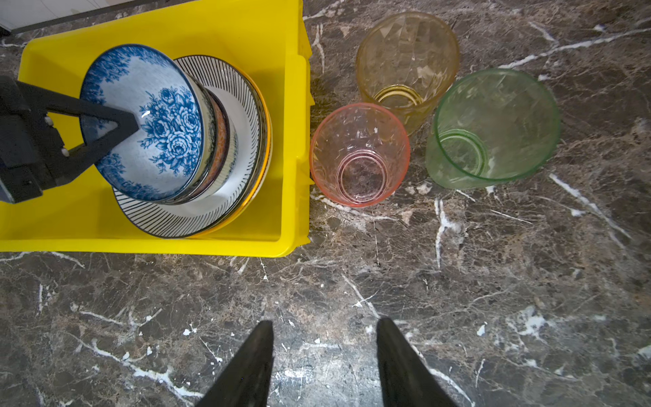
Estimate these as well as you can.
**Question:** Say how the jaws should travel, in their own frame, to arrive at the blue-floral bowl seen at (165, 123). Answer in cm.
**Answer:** Left 15.4 cm; up 5.0 cm; forward 17.3 cm

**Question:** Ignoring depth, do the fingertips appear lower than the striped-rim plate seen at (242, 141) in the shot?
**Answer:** Yes

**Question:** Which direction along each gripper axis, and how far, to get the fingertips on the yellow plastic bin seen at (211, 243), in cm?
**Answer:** Left 9.8 cm; down 3.4 cm; forward 10.3 cm

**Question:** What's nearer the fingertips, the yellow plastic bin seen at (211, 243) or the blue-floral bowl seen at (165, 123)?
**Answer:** The yellow plastic bin

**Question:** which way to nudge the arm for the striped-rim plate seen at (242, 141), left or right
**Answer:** Left

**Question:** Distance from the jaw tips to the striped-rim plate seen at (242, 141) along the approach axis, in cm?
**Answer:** Approximately 21.2 cm

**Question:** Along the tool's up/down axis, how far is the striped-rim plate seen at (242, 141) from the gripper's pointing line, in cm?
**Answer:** Up 2.4 cm

